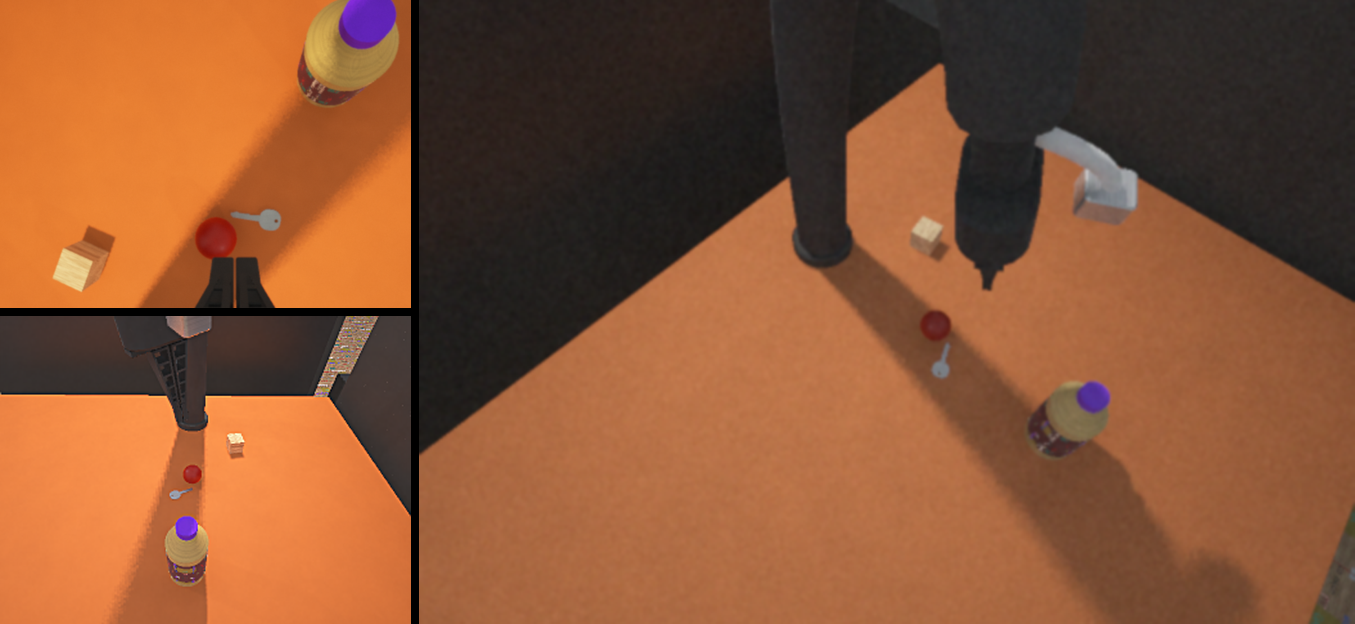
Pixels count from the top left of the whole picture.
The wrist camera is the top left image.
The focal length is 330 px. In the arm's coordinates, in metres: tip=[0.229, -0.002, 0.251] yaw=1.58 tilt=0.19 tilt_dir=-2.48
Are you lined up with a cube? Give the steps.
Cube: at (80, 265)
Where the gripper would land: (257, 202)
Offset right in the image ≈ -0.182 m
Offset up in the image ≈ -0.062 m
Image right, in the arm's axes = (cos(yaw), sin(yaw)) = (cos(1.58), sin(1.58)) = (-0.009, 1.000)
Image up, in the arm's axes = (-sin(yaw), cos(yaw)) = (-1.000, -0.009)
Move = offset right × image right + offset up × image up = -0.182 × (-0.009, 1.000) + (-0.062) × (-1.000, -0.009) = (0.064, -0.181) m
New position = tip + move = (0.229, -0.002) + (0.064, -0.181) = (0.293, -0.183) m
Length of the move = √(0.064² + (-0.181)²) = 0.192 m
Lined up (within 0.02 m)? 0.192 ≥ 0.02, so no
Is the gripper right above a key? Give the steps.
Key: at (263, 218)
Where the gripper would land: (257, 202)
Offset right in the image ≈ 0.007 m
Offset up in the image ≈ -0.016 m
Image right, in the arm's axes = (cos(yaw), sin(yaw)) = (cos(1.58), sin(1.58)) = (-0.009, 1.000)
Image up, in the arm's axes = (-sin(yaw), cos(yaw)) = (-1.000, -0.009)
Move = offset right × image right + offset up × image up = 0.007 × (-0.009, 1.000) + (-0.016) × (-1.000, -0.009) = (0.016, 0.007) m
New position = tip + move = (0.229, -0.002) + (0.016, 0.007) = (0.245, 0.005) m
Length of the move = √(0.016² + 0.007²) = 0.017 m
Lined up (within 0.02 m)? 0.017 < 0.02, so yes
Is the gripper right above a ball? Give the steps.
Ball: at (215, 238)
Where the gripper would land: (257, 202)
Offset right in the image ≈ -0.038 m
Offset up in the image ≈ -0.029 m
Image right, in the arm's axes = (cos(yaw), sin(yaw)) = (cos(1.58), sin(1.58)) = (-0.009, 1.000)
Image up, in the arm's axes = (-sin(yaw), cos(yaw)) = (-1.000, -0.009)
Move = offset right × image right + offset up × image up = -0.038 × (-0.009, 1.000) + (-0.029) × (-1.000, -0.009) = (0.029, -0.038) m
New position = tip + move = (0.229, -0.002) + (0.029, -0.038) = (0.258, -0.040) m
Length of the move = √(0.029² + (-0.038)²) = 0.048 m
Lined up (within 0.02 m)? 0.048 ≥ 0.02, so no
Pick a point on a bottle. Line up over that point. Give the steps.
Bottle: at (347, 48)
Where the gripper would land: (257, 202)
Offset right in the image ≈ 0.064 m
Offset up in the image ≈ 0.119 m
Image right, in the arm's axes = (cos(yaw), sin(yaw)) = (cos(1.58), sin(1.58)) = (-0.009, 1.000)
Image up, in the arm's axes = (-sin(yaw), cos(yaw)) = (-1.000, -0.009)
Move = offset right × image right + offset up × image up = 0.064 × (-0.009, 1.000) + 0.119 × (-1.000, -0.009) = (-0.120, 0.063) m
New position = tip + move = (0.229, -0.002) + (-0.120, 0.063) = (0.109, 0.061) m
Length of the move = √((-0.120)² + 0.063²) = 0.136 m
Lined up to begin with (within 0.02 m)? 0.136 ≥ 0.02, so no
